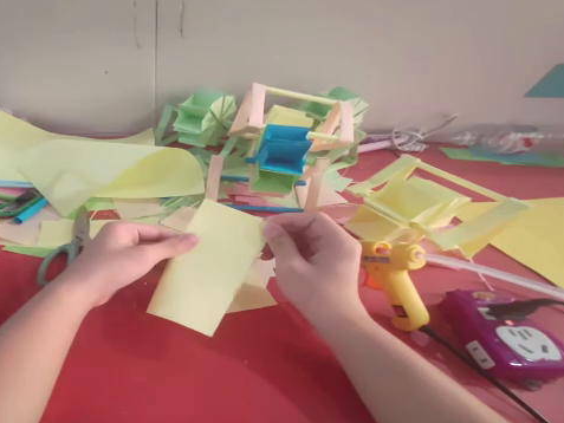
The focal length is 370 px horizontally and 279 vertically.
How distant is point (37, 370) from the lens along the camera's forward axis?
209 mm

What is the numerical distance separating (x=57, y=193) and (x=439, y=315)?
1.551ft

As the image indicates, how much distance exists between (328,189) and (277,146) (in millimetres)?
173

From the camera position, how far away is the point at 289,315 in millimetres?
373

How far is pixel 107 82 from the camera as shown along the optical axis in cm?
57.5

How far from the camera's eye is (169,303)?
0.287 m

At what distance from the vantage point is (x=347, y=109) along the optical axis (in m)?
0.581

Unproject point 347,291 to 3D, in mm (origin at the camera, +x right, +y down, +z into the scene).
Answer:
(48, 81, 308)

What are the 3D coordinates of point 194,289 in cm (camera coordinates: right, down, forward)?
(-6.9, 8.6, 29.9)

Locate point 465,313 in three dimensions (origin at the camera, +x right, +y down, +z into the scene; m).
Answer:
(0.162, 0.128, 0.407)

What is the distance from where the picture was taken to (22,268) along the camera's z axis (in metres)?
0.343

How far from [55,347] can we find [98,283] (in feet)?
0.225

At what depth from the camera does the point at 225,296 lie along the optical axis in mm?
305

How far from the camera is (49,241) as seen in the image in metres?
0.383

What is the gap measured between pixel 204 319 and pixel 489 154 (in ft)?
2.420

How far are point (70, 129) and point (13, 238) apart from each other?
34.4 centimetres

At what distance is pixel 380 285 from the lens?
0.392 m
